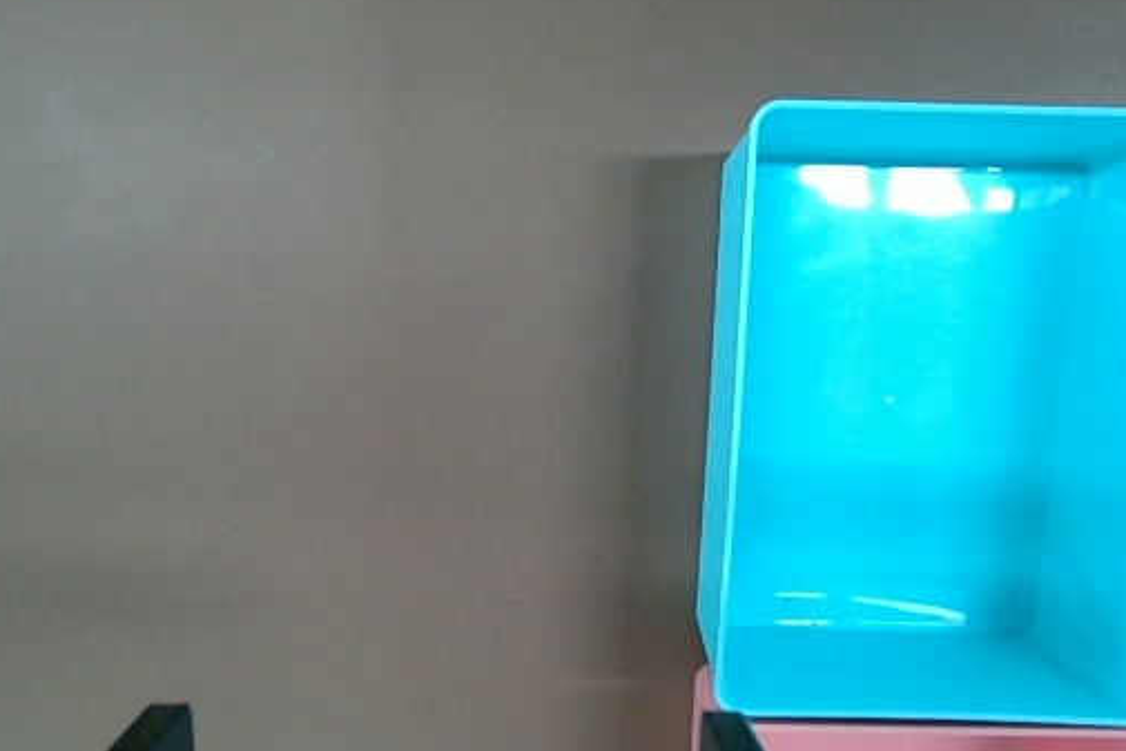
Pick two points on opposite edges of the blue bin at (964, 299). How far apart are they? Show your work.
Actual size ≈ 31.7 cm
Edge pixels: (941, 718), (977, 107)
Size in the image = √((977 − 941)² + (718 − 107)²) = 612 px
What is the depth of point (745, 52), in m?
0.508
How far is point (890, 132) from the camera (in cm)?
44.9
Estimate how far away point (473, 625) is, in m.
0.561
